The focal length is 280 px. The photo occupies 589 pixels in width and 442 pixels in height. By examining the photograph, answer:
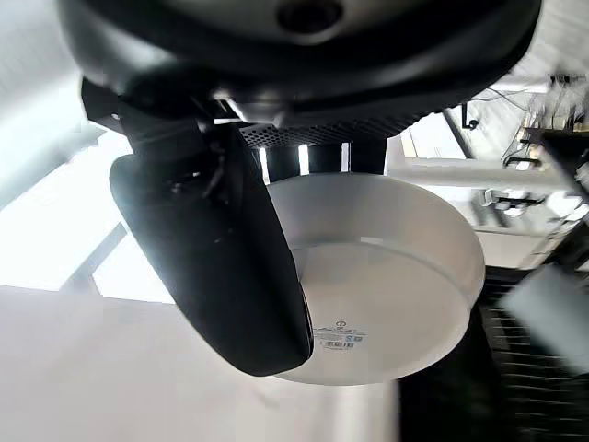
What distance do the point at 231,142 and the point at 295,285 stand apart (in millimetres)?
43

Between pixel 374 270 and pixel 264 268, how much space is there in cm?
5.0

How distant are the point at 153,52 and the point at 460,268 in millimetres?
119

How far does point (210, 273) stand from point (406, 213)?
0.242ft

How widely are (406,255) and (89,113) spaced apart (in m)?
0.10

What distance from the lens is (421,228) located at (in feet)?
0.34

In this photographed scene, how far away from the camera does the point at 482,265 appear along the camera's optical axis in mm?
123

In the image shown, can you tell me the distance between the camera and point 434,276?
105 millimetres

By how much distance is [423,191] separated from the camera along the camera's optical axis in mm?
107

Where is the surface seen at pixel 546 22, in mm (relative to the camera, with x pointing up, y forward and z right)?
(797, 1026, 972)

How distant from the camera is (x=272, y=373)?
0.283 feet

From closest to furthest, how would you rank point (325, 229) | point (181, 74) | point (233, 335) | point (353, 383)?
point (181, 74), point (233, 335), point (325, 229), point (353, 383)

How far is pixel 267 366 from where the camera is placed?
0.08 metres

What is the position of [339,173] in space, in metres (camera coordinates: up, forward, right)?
(0.022, 0.107, 0.018)

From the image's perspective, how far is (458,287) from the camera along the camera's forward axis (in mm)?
110

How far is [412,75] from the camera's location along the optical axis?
0.156 ft

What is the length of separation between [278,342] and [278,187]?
5.6cm

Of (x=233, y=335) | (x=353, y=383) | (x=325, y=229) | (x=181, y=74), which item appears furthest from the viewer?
(x=353, y=383)

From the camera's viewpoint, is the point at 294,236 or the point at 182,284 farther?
the point at 294,236

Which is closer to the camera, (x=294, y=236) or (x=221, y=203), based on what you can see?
(x=221, y=203)

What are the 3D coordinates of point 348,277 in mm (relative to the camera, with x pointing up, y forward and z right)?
(-17, 101, 20)

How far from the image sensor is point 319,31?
4.2 centimetres

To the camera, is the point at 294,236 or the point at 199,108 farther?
the point at 294,236
